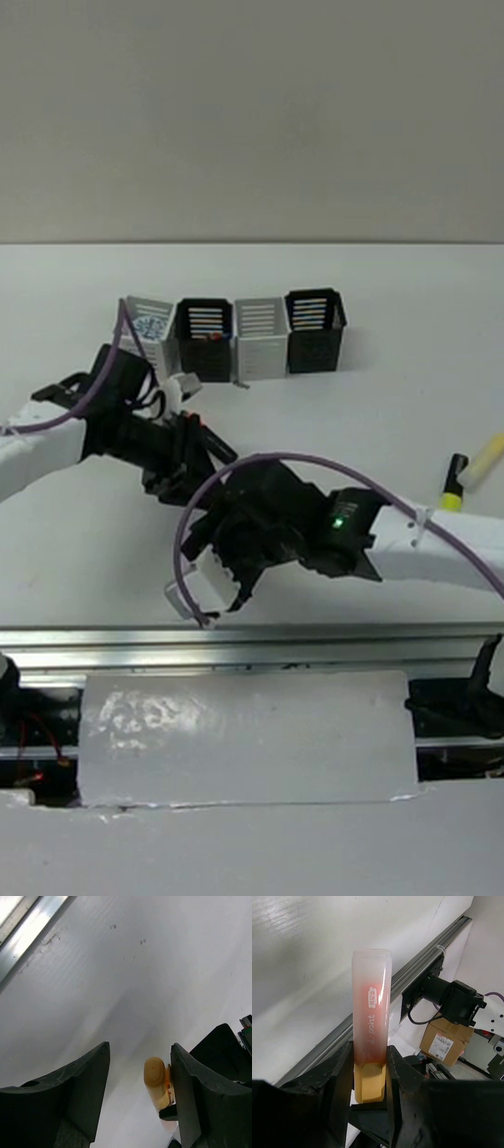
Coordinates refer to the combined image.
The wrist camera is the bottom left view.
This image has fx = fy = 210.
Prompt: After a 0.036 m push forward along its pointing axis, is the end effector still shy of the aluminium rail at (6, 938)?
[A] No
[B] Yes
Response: B

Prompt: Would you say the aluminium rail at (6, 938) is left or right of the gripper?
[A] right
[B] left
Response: B

